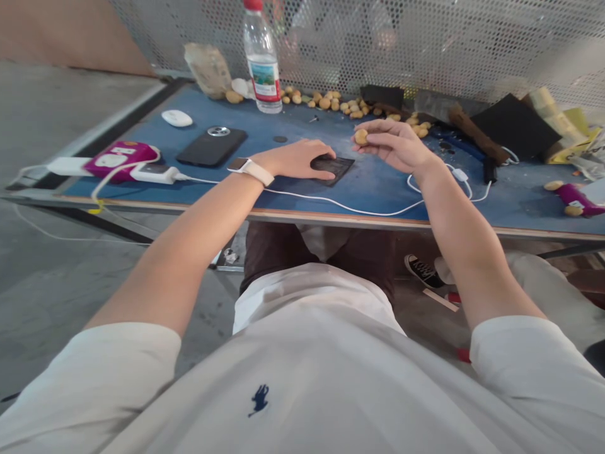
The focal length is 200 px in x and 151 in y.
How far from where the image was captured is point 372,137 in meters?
0.302

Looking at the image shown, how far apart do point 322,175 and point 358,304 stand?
35.5cm

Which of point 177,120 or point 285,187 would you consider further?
point 177,120

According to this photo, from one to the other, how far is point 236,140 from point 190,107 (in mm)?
208

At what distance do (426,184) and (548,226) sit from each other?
0.300 m

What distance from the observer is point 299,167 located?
1.182 feet

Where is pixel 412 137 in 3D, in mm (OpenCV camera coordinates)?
(177, -193, 299)

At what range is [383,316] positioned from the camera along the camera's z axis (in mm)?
371

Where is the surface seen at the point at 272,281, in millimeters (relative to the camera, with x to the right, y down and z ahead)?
(-69, 173, 482)

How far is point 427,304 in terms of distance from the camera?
0.949 meters

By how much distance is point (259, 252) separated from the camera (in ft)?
1.863

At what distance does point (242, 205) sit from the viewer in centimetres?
32.3

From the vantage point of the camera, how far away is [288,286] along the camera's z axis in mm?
448

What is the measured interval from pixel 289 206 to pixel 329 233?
0.863 m

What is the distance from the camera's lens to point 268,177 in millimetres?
332

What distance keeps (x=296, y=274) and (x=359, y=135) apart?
1.313ft

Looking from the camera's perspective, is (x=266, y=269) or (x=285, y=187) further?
(x=266, y=269)

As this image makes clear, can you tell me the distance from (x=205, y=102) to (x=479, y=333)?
2.743 ft

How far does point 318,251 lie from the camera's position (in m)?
1.169

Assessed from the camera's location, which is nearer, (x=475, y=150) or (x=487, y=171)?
(x=487, y=171)

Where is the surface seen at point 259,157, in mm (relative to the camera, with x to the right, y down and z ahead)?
(-72, -158, 352)
